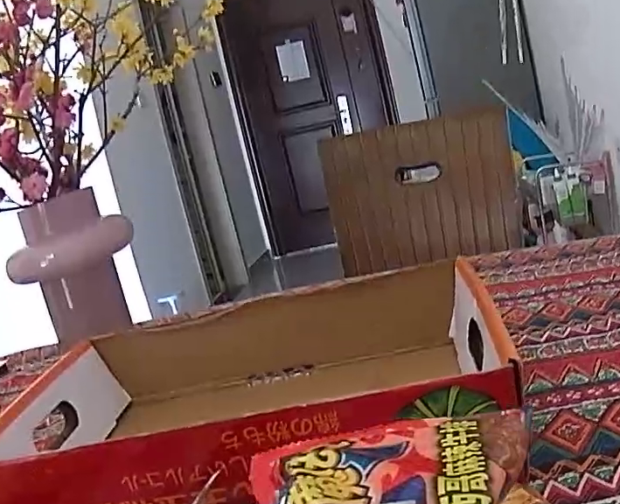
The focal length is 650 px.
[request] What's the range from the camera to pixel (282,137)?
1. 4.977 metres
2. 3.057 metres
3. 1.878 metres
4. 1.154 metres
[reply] 1
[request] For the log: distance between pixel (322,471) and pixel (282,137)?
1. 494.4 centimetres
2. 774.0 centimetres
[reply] 1
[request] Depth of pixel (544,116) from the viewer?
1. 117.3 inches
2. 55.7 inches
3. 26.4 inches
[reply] 1
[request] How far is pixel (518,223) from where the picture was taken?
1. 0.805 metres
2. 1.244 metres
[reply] 2
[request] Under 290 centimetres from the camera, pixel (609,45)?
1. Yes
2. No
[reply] 1
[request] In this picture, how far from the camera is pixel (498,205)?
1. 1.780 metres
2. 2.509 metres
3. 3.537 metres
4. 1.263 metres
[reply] 4
